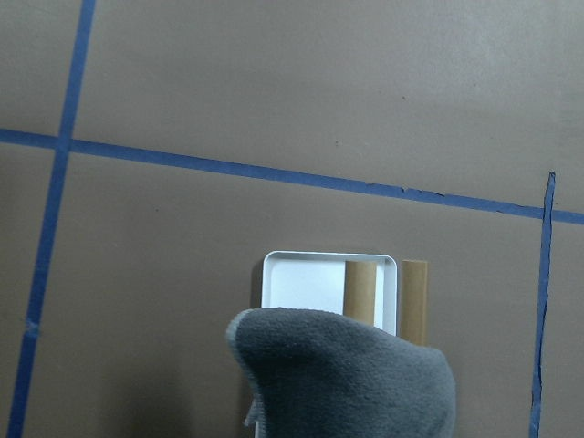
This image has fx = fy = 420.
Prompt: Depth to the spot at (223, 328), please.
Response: 32.4 centimetres

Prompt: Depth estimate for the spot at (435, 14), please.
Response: 37.2 centimetres

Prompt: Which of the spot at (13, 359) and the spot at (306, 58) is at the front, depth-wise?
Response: the spot at (13, 359)

